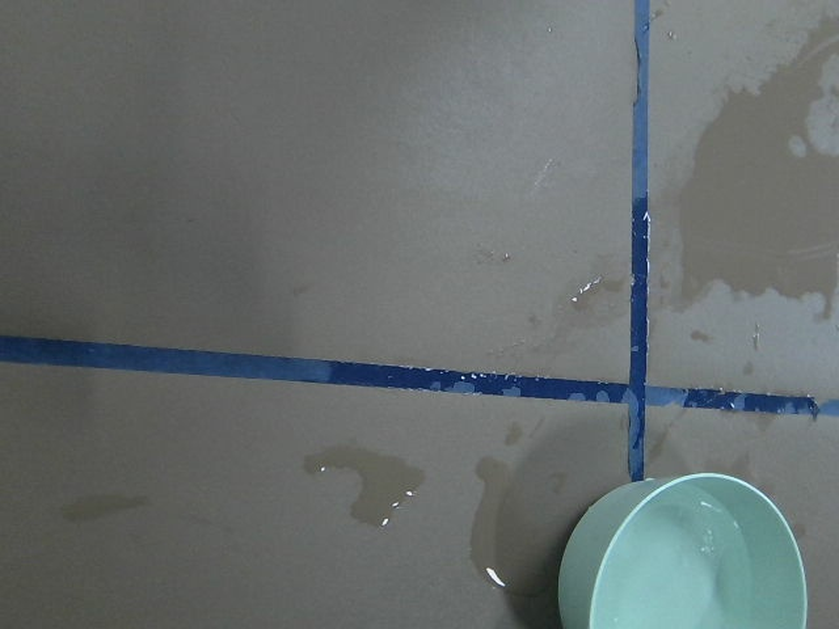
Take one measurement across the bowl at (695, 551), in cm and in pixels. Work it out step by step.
Physical size ≈ 11.1 cm
Edge pixels: (565, 551), (797, 551)
Apparent size = 797 - 565 = 232 px
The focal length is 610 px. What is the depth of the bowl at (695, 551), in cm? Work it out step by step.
Distance = focal length * physical size / apparent size = 610 * 11.1 / 232 = 29.2 cm
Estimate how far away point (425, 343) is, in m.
0.281
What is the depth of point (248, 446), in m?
0.252
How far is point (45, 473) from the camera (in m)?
0.227
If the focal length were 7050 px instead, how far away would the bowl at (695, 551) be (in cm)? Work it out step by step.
Distance = focal length * physical size / apparent size = 7050 * 11.1 / 232 = 337.3 cm
